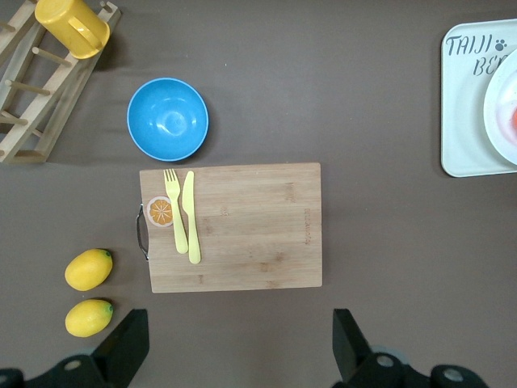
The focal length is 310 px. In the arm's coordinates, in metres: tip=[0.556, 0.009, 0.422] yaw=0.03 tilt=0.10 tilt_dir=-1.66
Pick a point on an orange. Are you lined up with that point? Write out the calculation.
Orange: pixel (158, 206)
Where the gripper would land: (257, 190)
Gap right in the image ≈ -0.182 m
Gap up in the image ≈ -0.026 m
Image right, in the arm's axes = (cos(yaw), sin(yaw)) = (cos(0.03), sin(0.03)) = (1.000, 0.030)
Image up, in the arm's axes = (-sin(yaw), cos(yaw)) = (-0.030, 1.000)
Move = gap right × image right + gap up × image up = -0.182 × (1.000, 0.030) + (-0.026) × (-0.030, 1.000) = (-0.181, -0.031) m
Target = tip + move = (0.556, 0.009) + (-0.181, -0.031) = (0.375, -0.022) m
Length of the move = √((-0.181)² + (-0.031)²) = 0.184 m
Lined up (within 0.02 m)? 0.184 ≥ 0.02, so no
